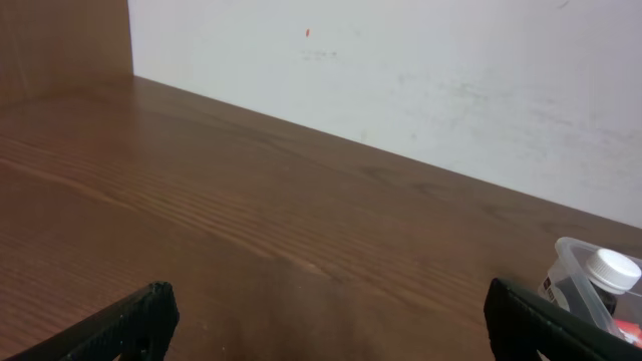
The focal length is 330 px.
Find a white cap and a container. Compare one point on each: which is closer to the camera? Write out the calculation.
White cap: at (614, 271), depth ≈ 24.3 cm
Container: at (567, 289), depth ≈ 26.8 cm
Depths: 24.3 < 26.8
Closer to the camera: white cap
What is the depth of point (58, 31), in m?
0.51
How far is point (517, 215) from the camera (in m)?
0.52
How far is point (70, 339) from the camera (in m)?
0.06
